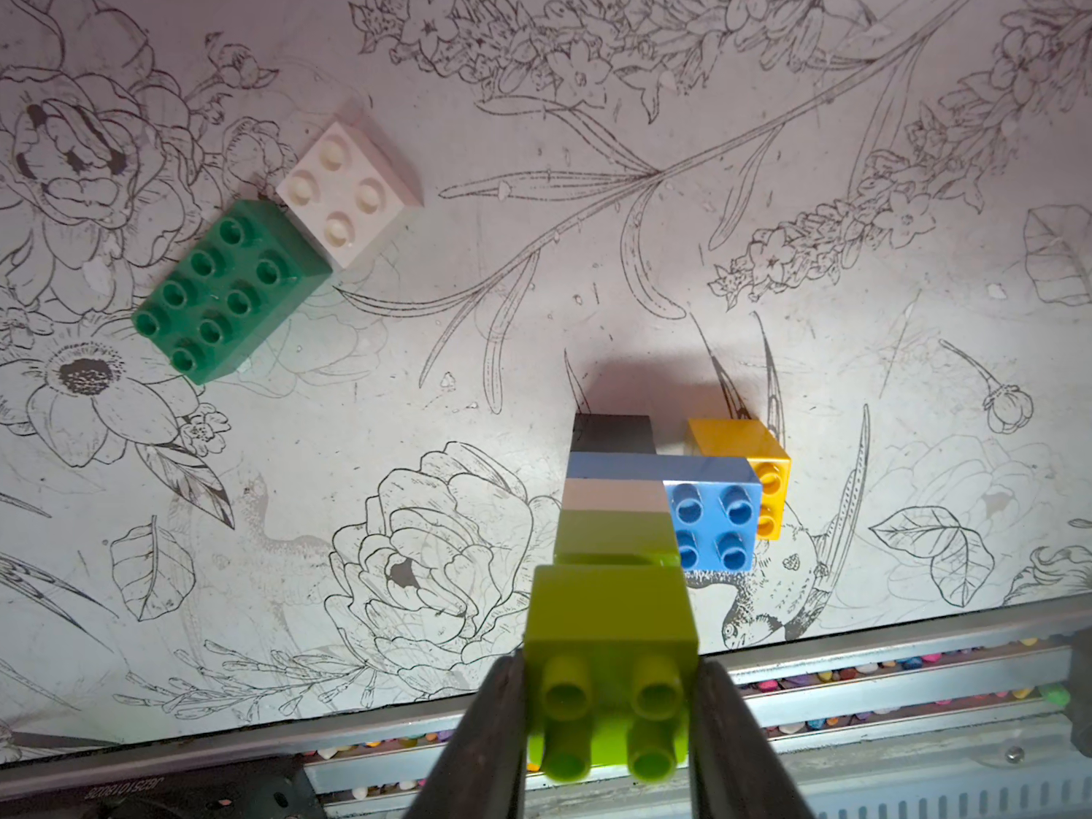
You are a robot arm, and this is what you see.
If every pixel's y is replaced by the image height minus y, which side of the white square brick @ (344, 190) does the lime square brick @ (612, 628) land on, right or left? right
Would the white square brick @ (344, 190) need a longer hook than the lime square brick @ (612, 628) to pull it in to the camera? yes
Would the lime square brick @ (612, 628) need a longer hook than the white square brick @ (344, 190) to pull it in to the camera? no
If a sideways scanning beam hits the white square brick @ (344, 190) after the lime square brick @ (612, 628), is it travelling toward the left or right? left
